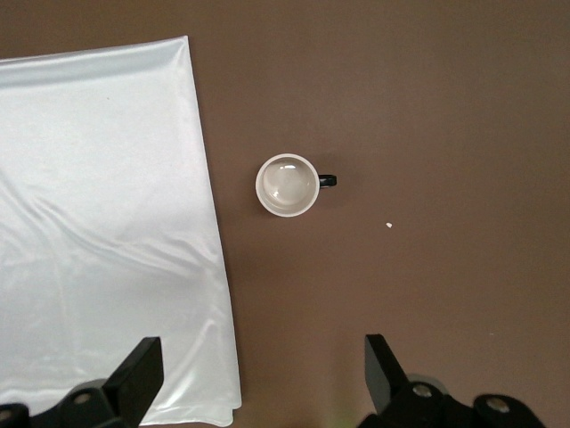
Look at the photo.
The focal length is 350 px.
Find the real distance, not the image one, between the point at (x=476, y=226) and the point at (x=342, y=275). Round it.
Around 10 in.
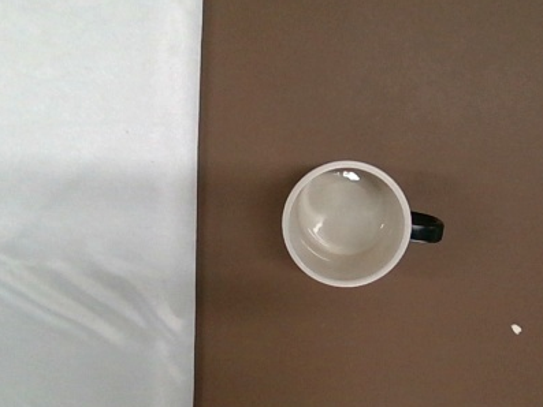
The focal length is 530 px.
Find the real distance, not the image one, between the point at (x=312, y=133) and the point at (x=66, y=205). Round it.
Around 9 in.
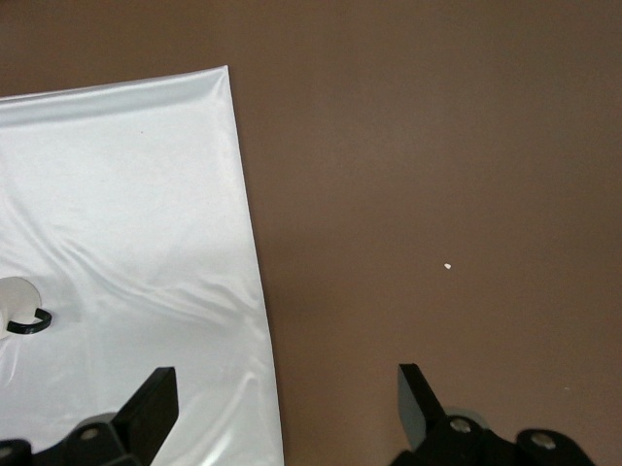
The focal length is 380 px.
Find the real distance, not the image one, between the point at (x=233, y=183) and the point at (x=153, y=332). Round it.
Around 11 in.
